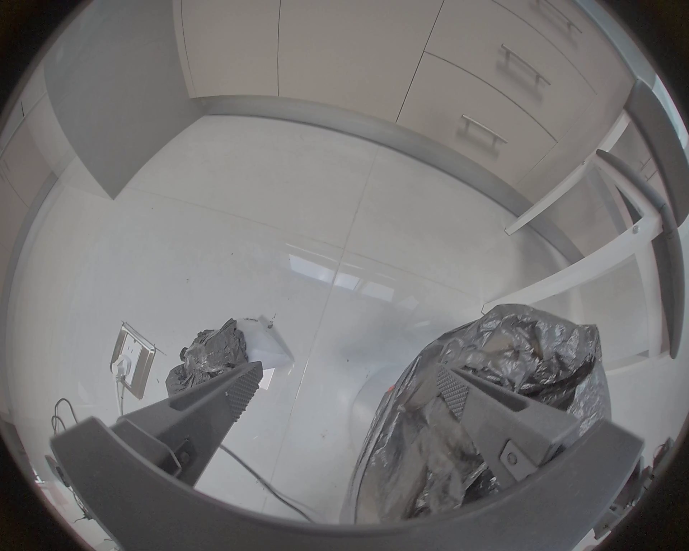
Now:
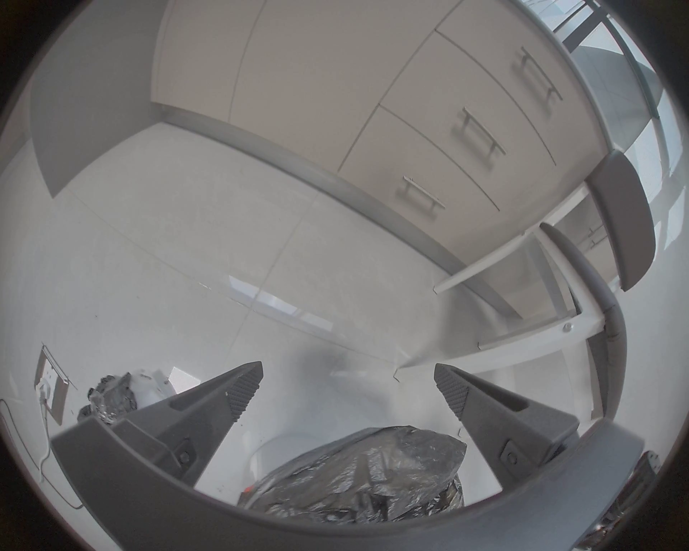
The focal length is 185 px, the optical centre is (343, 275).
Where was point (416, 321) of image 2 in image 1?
[493, 259]
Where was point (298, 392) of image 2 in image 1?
[396, 324]
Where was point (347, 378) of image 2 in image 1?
[440, 311]
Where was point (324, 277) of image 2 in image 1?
[403, 219]
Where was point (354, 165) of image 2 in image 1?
[410, 112]
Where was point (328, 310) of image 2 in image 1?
[413, 247]
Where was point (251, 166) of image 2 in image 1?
[307, 133]
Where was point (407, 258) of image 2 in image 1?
[474, 200]
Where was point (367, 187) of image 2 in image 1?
[426, 131]
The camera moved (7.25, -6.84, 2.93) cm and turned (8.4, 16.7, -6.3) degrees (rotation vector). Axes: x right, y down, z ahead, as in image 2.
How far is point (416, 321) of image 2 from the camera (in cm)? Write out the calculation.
In image 1: (493, 259)
Lens distortion: too large to triangulate
Estimated depth ≈ 52.7 cm
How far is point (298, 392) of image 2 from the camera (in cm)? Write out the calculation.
In image 1: (396, 324)
Lens distortion: too large to triangulate
Estimated depth ≈ 30.4 cm
